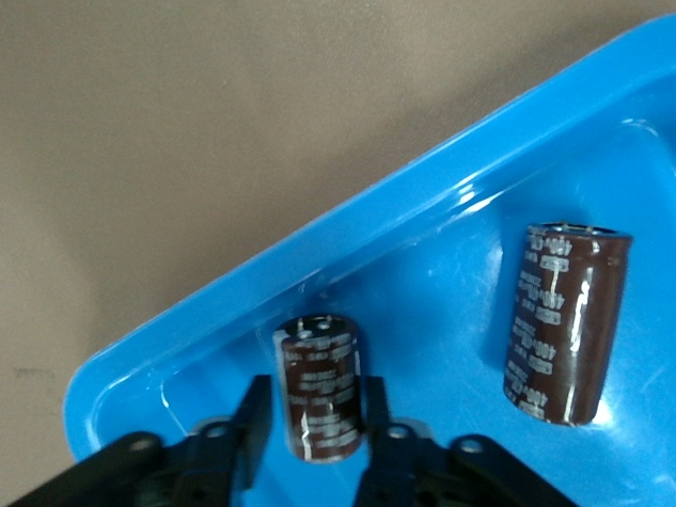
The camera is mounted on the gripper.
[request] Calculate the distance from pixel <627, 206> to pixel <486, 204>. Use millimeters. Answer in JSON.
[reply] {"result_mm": 47}
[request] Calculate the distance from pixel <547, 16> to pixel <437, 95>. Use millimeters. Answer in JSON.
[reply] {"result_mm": 42}
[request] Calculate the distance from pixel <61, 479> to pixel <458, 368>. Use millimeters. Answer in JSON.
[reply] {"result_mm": 128}
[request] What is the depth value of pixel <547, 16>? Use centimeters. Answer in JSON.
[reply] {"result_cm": 13.5}
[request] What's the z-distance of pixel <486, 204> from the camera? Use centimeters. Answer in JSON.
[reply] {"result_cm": 14.5}
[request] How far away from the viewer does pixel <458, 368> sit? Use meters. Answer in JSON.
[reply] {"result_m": 0.159}
